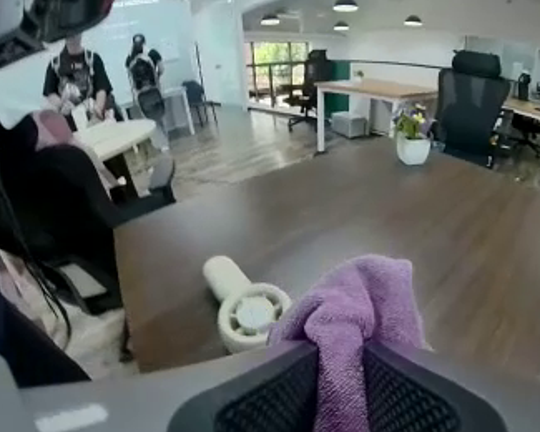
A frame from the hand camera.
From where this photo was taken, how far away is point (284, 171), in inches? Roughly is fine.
approx. 23 in
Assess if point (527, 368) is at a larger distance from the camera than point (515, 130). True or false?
false
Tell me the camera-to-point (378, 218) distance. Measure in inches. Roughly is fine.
approx. 15 in
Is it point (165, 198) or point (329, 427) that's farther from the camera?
point (165, 198)
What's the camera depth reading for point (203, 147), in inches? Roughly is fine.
approx. 139 in
